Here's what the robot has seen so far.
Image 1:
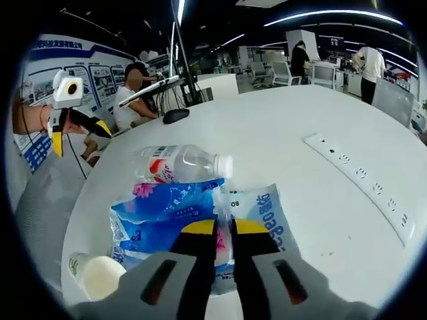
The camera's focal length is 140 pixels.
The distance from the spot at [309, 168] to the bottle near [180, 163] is 18 cm.
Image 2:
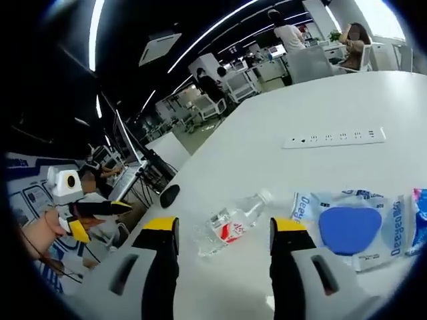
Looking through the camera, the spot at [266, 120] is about 54 cm away.
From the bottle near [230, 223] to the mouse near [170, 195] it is 33 cm.
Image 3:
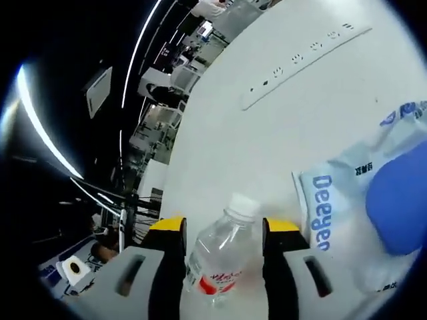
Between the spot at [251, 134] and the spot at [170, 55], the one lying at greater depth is the spot at [170, 55].
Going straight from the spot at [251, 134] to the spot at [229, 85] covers 21 cm.
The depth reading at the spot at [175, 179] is 44 cm.
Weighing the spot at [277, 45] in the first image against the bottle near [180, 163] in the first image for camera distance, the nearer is the bottle near [180, 163] in the first image.
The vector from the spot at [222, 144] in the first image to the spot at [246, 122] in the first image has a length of 11 cm.
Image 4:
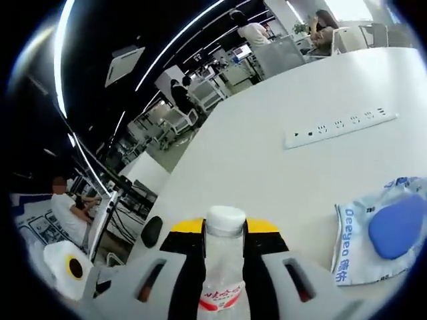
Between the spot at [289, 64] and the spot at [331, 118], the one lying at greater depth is the spot at [289, 64].
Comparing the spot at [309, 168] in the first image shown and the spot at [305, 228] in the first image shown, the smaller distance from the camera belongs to the spot at [305, 228] in the first image shown.
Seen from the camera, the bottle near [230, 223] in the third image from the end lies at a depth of 21 cm.
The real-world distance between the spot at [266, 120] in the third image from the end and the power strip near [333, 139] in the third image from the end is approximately 31 cm.
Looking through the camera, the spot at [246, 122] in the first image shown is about 34 cm away.
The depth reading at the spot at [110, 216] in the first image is 12 cm.
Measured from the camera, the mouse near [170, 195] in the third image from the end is 47 cm away.
